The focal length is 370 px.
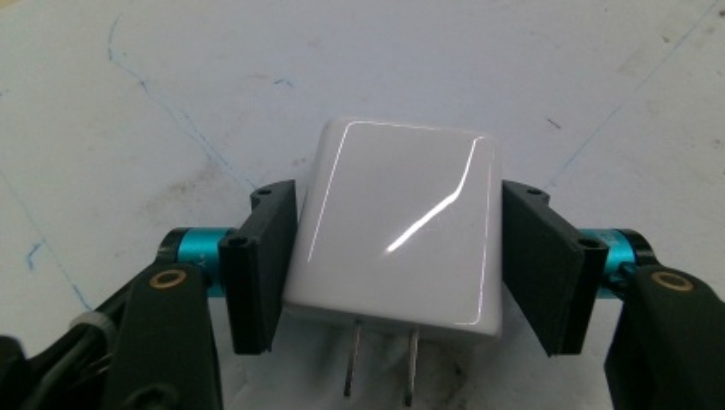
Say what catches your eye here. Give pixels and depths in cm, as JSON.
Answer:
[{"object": "glossy white plug adapter", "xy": [397, 238], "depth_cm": 7.8}]

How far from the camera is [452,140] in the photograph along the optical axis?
0.280 feet

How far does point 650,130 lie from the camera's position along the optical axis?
126 millimetres

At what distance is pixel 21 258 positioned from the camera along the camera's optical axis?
112mm

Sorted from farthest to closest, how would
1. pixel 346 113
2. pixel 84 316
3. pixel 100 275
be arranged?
pixel 346 113, pixel 100 275, pixel 84 316

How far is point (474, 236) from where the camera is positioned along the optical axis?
0.077 m

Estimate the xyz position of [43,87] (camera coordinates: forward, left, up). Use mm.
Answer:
(140, 121, 44)

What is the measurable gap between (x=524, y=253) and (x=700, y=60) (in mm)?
127

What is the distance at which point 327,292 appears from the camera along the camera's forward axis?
75 millimetres

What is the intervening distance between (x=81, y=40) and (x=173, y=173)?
8.1 cm

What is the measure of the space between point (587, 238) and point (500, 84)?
0.279 ft

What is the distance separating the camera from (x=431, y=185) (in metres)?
0.082

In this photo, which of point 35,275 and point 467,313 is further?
point 35,275

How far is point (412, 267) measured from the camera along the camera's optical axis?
75 millimetres

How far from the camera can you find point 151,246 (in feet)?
0.370

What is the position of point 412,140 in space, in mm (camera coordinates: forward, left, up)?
(86, -12, 15)

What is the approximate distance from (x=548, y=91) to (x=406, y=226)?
93 millimetres
